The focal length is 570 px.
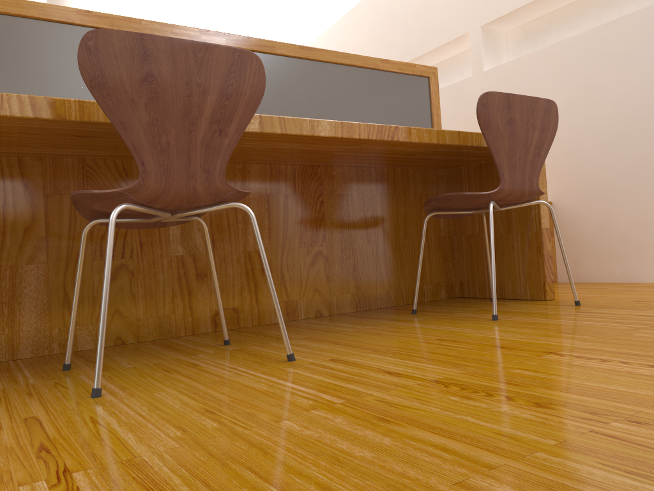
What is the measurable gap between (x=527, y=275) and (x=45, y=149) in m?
1.68

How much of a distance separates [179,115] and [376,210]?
1208 mm

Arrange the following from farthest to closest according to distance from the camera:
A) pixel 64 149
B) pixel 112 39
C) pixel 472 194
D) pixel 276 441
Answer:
pixel 472 194
pixel 64 149
pixel 112 39
pixel 276 441

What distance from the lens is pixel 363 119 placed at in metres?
2.29

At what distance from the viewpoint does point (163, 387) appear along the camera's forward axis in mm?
1075

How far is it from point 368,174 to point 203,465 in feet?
5.58

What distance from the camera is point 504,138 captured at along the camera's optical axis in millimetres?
1748

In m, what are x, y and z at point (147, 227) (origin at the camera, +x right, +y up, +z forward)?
(-0.46, 0.04, 1.44)

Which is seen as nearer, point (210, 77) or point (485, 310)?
point (210, 77)

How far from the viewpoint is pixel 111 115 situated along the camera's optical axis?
1090 mm

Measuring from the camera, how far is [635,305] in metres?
1.78

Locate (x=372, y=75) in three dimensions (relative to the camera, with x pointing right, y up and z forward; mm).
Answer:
(188, 700, 2328)

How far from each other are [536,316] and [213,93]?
44.8 inches

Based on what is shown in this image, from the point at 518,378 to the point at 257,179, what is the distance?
1249 millimetres

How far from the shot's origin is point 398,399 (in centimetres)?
87

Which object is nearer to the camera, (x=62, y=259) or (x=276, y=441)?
(x=276, y=441)

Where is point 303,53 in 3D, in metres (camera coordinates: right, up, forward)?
(-0.09, 0.72, 2.14)

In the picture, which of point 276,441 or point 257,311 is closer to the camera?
point 276,441

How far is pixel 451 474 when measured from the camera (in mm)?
573

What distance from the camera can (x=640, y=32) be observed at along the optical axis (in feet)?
8.20

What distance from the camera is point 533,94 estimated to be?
298 centimetres

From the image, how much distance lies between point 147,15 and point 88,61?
20.4ft

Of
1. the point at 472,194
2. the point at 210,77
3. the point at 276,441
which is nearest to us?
the point at 276,441
